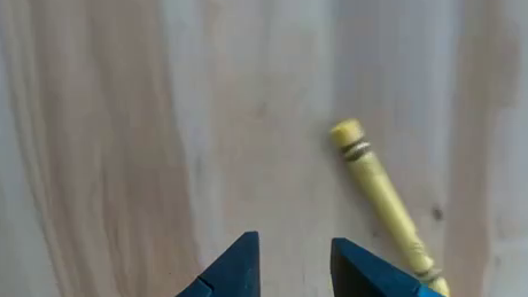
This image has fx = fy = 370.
end effector lateral offset to the yellow crayon ... Right 34 millimetres
the yellow crayon forward separation from the jaw tips along the approach axis ... 38 millimetres
